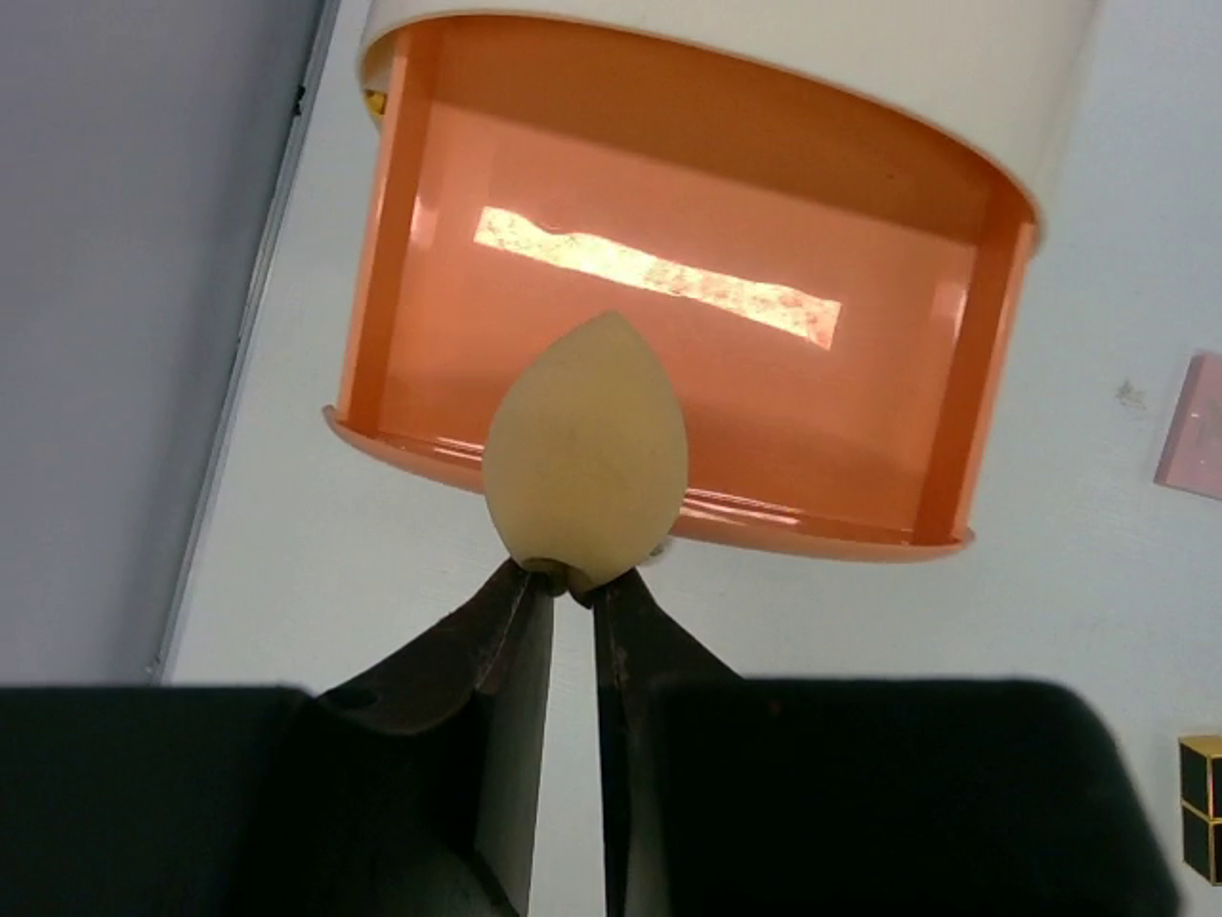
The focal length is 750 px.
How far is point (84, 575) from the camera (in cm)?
38.4
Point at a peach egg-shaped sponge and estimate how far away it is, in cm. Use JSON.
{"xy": [587, 438], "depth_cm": 13.0}
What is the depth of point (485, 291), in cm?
23.6
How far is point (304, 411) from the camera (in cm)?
42.4
